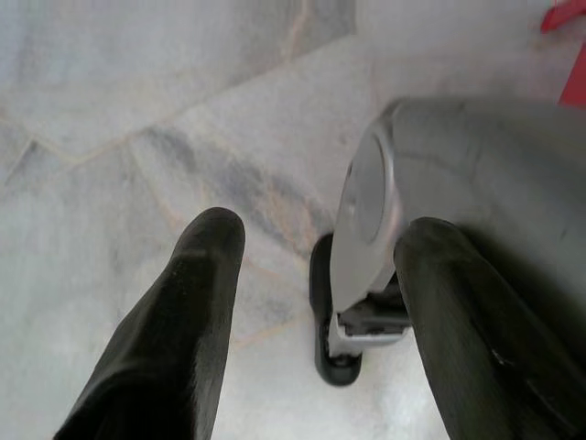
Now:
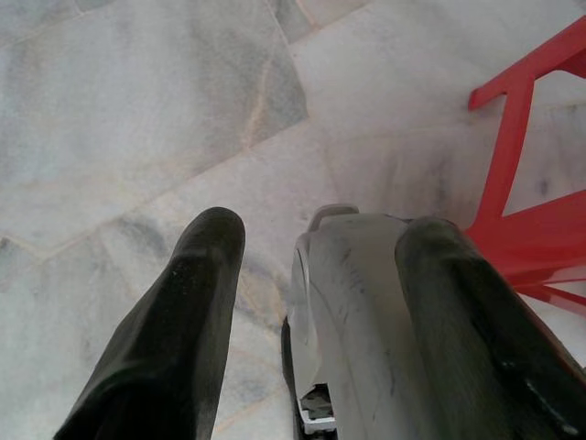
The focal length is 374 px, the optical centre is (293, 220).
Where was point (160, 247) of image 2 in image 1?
[190, 161]
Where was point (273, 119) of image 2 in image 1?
[317, 30]
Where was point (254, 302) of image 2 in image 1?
[283, 226]
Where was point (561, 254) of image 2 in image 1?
out of view
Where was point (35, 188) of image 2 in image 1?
[63, 90]
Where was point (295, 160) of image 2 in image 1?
[338, 79]
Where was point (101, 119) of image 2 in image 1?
[131, 19]
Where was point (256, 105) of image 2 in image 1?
[300, 13]
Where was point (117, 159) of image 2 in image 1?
[148, 65]
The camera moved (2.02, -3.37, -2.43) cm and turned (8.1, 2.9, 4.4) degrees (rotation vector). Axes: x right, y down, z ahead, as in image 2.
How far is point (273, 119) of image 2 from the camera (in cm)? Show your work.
In image 1: (317, 30)
Lens distortion: small
With the camera's turn undone = (317, 30) rotated by (-8.1, -2.9, -4.4) degrees = (285, 92)
Shift in y = 92 - 119 = -27 px
Pixels from centre = 92 - 220 = -128 px
Depth = (focal length * move down - pixels from centre * move ahead) / shift = (374 * (-3.37) - (-128) * (-2.43)) / (-27) = (-1260.38 - 311.04) / (-27) = -1571.42 / (-27) = 58.2 cm
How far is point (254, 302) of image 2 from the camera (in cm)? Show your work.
In image 1: (283, 226)
Lens distortion: small
With the camera's turn undone = (283, 226) rotated by (-8.1, -2.9, -4.4) degrees = (266, 281)
Shift in y = 281 - 302 = -21 px
Pixels from centre = 281 - 220 = 61 px
Depth = (focal length * move down - pixels from centre * move ahead) / shift = (374 * (-3.37) - 61 * (-2.43)) / (-21) = (-1260.38 - (-148.23)) / (-21) = -1112.15 / (-21) = 53.0 cm
